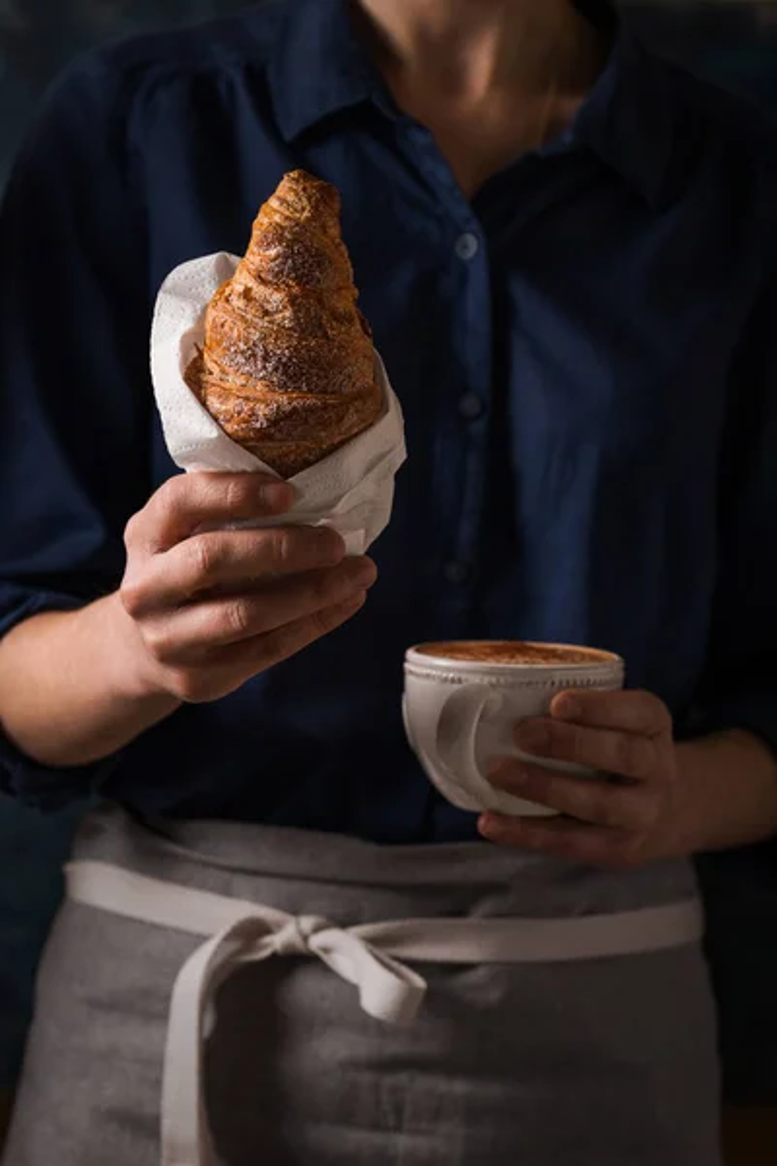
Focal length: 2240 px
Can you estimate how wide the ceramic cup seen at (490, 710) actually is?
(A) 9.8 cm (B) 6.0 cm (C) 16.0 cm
A
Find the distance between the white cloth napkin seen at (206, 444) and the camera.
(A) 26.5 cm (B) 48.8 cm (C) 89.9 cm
C
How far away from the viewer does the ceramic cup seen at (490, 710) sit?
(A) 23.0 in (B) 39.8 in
B
